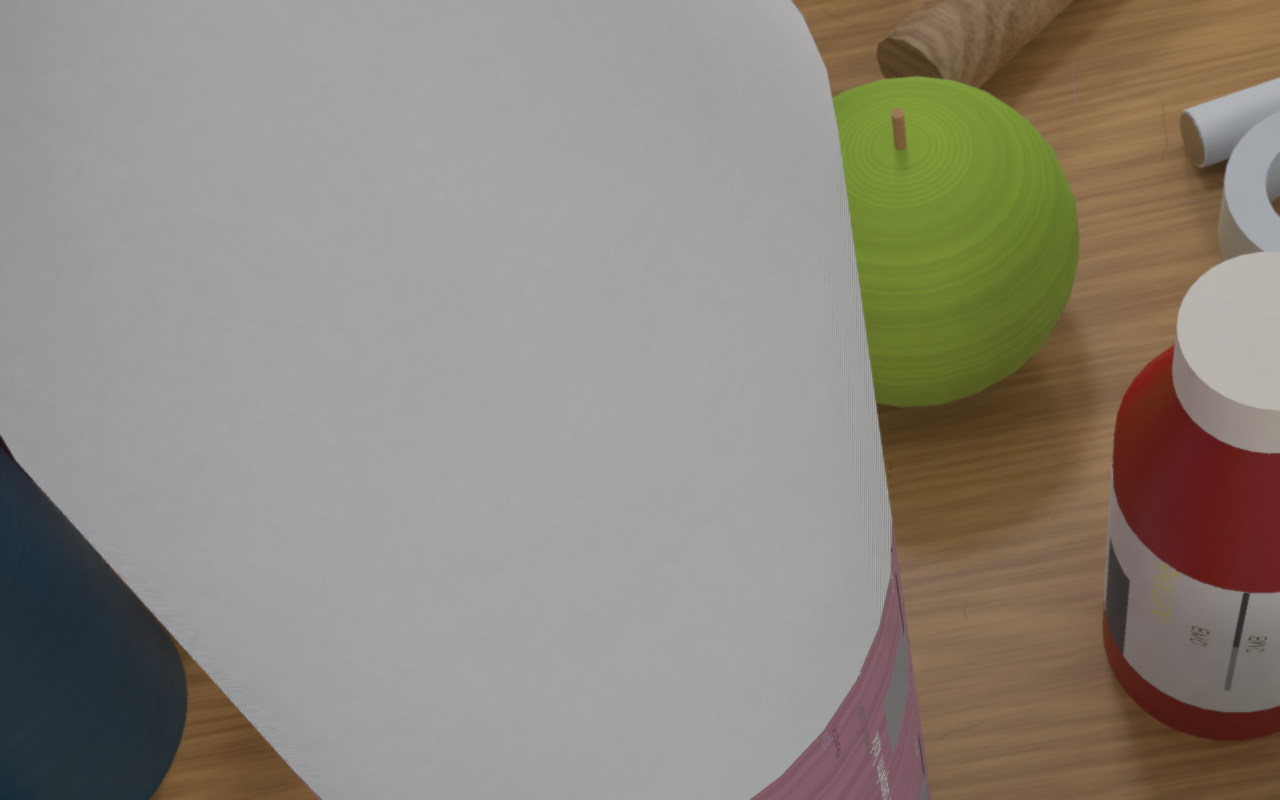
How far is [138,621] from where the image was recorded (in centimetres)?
40.8

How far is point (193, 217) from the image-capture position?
0.482ft

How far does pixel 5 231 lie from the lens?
16.1cm

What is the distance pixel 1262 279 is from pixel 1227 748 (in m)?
0.117

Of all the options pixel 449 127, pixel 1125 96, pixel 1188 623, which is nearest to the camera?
pixel 449 127

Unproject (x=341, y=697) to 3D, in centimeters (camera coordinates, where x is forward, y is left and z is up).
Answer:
(18.6, 2.9, -2.9)

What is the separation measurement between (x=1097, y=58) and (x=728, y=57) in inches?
13.13

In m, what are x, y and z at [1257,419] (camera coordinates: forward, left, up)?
(0.294, -0.095, -0.003)

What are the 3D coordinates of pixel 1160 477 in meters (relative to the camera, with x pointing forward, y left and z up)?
(0.318, -0.087, -0.013)

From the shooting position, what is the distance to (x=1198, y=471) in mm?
311

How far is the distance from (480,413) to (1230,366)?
17.5 centimetres

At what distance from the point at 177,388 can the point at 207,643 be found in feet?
0.129

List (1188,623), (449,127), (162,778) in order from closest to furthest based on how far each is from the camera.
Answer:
(449,127) → (1188,623) → (162,778)

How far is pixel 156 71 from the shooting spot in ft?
0.463

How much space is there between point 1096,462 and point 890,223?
0.256 ft

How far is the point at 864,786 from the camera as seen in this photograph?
0.257m

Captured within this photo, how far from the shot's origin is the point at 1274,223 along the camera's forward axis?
0.419m

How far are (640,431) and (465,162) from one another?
0.029 m

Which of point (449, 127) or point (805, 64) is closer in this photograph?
point (449, 127)

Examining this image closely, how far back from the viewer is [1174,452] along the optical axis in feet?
1.030

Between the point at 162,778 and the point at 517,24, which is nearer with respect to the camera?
the point at 517,24

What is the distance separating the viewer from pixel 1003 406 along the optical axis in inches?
16.89
